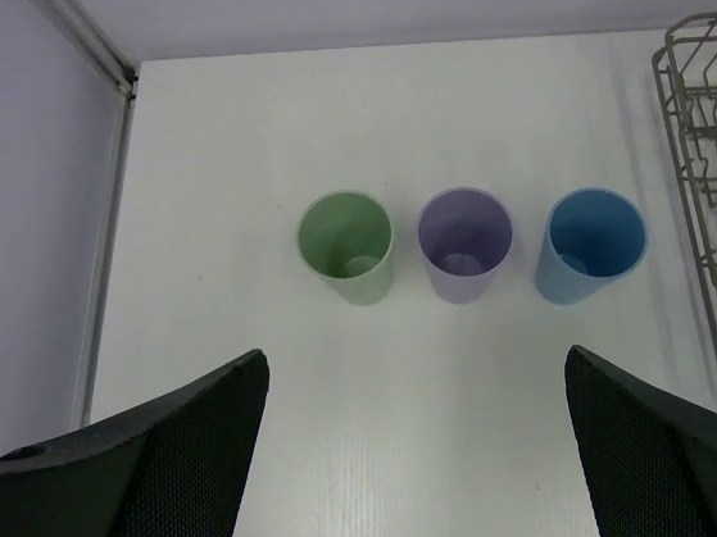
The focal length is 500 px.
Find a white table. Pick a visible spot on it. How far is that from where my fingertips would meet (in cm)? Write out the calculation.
Where the fingertips would meet: pixel (412, 358), depth ≈ 14.9 cm
White table: pixel (385, 473), depth ≈ 50.4 cm
Ahead = object depth − fingertip depth = 50.4 − 14.9 = 35.5 cm
Right of the fingertips ≈ -3.1 cm
Down from the fingertips ≈ 16.0 cm
Straight-line distance = √(ahead² + right² + down²) = √(35.5² + (-3.1)² + 16.0²) = 39.1 cm
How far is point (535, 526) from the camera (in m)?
0.484
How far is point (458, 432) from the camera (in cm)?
51.2
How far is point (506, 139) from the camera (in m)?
0.609
